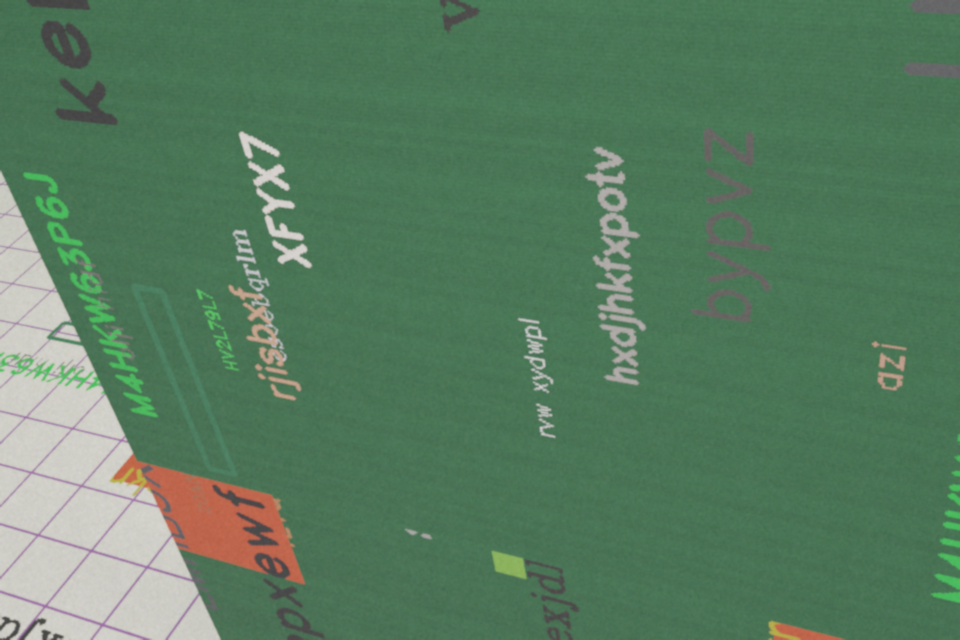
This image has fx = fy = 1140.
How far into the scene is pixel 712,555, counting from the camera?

0.215 meters.

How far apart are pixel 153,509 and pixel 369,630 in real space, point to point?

0.149 meters.

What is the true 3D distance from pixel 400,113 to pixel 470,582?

0.119 meters.

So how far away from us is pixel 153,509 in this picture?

0.406 meters.

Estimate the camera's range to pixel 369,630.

0.287 meters.

